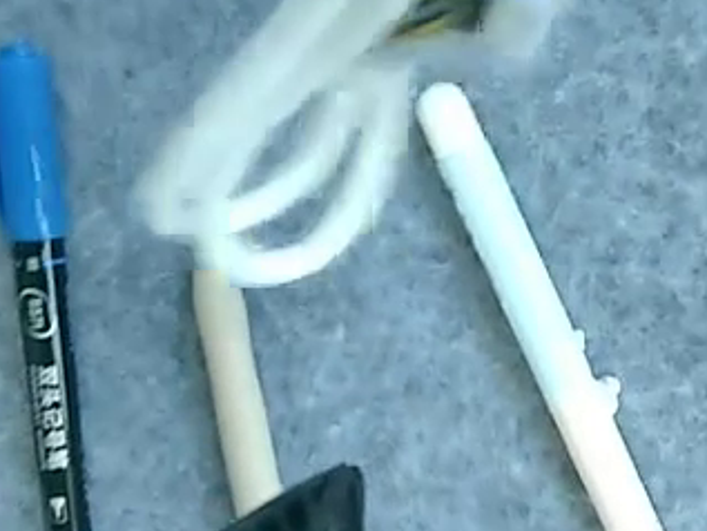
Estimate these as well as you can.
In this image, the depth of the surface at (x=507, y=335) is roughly 22.4 centimetres.
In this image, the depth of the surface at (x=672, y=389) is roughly 22.3 centimetres.
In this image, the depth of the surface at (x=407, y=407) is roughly 22.7 centimetres.
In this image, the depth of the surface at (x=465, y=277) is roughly 22.3 centimetres.
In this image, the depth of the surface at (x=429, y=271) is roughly 22.3 centimetres.
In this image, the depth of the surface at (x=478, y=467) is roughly 22.8 centimetres.
